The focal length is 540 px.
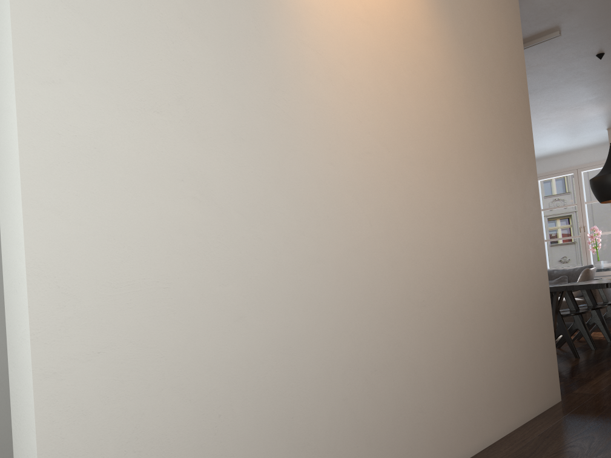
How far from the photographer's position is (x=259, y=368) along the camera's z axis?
4.96 feet

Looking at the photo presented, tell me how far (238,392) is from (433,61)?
185 cm

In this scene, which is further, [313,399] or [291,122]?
[291,122]

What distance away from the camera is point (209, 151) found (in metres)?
1.50

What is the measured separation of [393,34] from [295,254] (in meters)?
1.18

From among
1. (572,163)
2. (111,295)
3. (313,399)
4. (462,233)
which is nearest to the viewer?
(111,295)

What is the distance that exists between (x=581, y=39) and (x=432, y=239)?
3.47 meters

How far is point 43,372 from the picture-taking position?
3.57 feet

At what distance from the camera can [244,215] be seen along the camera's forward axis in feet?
5.12

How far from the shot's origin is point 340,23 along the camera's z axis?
6.74ft

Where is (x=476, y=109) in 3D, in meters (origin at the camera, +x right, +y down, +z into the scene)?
(0.90, -0.63, 2.87)

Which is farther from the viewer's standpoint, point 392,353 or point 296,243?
point 392,353

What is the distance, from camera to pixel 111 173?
1.27m

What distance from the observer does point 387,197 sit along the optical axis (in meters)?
2.13

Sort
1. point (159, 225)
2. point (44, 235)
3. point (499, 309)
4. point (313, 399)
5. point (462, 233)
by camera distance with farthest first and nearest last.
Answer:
point (499, 309) → point (462, 233) → point (313, 399) → point (159, 225) → point (44, 235)

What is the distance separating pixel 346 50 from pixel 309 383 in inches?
48.5

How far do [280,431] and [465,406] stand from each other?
1.18 metres

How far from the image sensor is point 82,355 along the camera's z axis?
115 centimetres

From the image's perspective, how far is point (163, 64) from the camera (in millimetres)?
1432

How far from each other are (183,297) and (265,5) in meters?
0.99

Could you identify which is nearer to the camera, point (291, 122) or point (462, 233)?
point (291, 122)

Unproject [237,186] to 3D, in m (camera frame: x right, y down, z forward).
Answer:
(-0.20, -0.12, 1.56)

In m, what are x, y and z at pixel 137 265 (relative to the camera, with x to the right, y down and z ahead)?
(-0.40, 0.09, 1.28)
